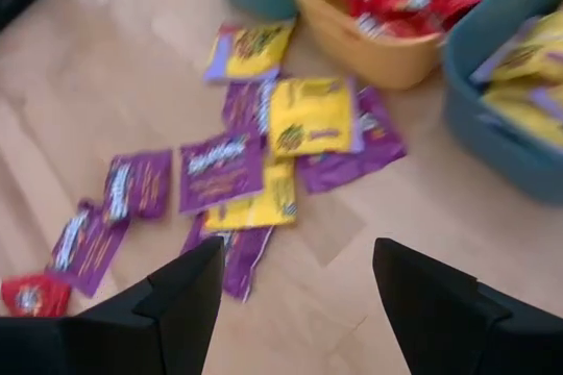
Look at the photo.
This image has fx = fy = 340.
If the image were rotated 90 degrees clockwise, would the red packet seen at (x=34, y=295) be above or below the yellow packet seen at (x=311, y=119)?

above

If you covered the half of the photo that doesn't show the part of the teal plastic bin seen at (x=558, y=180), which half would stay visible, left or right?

right

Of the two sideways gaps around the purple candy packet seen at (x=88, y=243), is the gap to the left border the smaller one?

yes

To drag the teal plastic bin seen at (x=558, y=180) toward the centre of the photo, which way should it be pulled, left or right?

left

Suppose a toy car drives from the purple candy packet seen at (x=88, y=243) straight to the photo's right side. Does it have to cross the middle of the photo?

yes

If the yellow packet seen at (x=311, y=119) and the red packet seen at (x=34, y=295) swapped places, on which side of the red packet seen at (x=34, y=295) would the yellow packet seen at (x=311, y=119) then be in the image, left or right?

left

